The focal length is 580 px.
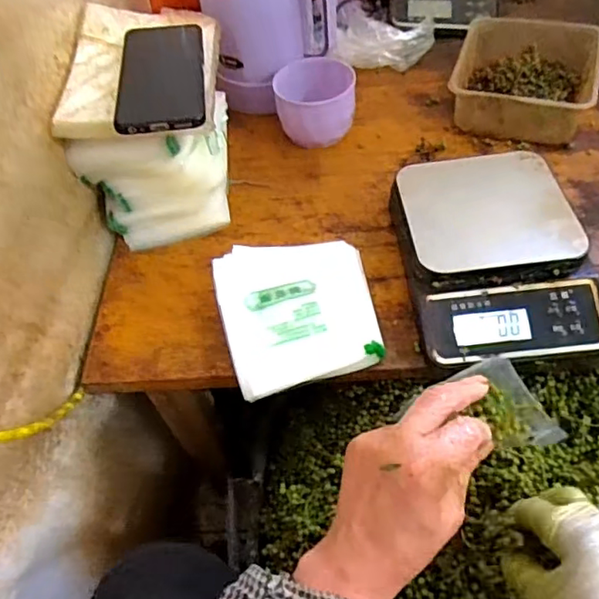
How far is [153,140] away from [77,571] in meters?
0.383

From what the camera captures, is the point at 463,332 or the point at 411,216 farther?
the point at 411,216

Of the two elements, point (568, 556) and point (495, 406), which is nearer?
point (568, 556)

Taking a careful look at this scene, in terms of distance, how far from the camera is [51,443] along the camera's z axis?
479 millimetres

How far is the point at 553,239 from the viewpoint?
19.48 inches

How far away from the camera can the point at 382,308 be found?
1.731ft

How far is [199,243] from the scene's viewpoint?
0.612m

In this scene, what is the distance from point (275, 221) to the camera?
0.616 metres

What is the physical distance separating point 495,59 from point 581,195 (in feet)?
0.797

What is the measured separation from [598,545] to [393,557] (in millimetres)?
126

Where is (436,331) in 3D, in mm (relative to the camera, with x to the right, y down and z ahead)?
(113, 27, 479)

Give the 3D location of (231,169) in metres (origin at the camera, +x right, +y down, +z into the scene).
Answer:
(-0.079, -0.152, 0.676)

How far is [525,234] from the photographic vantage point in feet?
1.646

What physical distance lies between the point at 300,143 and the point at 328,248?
0.175 m

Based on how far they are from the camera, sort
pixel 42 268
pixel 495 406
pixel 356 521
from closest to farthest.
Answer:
pixel 356 521
pixel 495 406
pixel 42 268

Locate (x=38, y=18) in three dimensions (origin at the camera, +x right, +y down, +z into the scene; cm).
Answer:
(-22.5, -24.2, 50.1)

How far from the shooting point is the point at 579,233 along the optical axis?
49.3cm

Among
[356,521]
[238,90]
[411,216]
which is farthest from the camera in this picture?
[238,90]

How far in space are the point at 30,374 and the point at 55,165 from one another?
7.73 inches

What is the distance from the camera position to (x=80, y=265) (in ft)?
1.805

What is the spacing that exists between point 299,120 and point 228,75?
128 mm

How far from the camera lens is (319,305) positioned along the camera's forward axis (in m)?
0.508

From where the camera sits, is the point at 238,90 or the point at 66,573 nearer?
the point at 66,573
